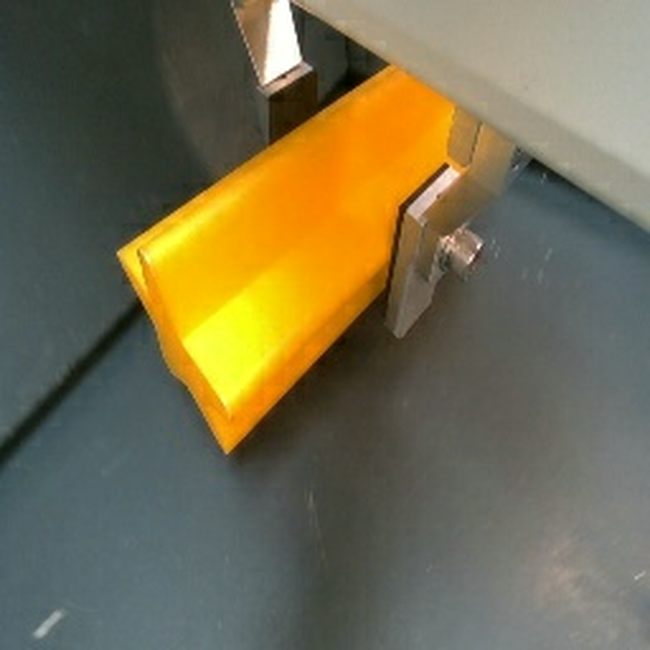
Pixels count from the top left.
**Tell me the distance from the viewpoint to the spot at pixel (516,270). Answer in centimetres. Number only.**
18

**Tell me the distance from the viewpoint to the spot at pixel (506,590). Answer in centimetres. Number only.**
12

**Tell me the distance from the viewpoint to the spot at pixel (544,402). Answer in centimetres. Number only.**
15

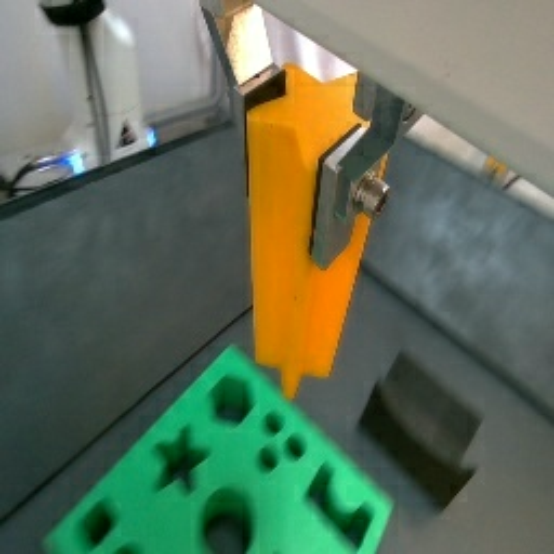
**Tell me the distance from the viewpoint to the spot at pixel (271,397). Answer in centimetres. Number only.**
40

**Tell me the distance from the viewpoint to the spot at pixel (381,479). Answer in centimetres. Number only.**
41

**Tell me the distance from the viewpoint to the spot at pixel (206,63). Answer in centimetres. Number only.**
107

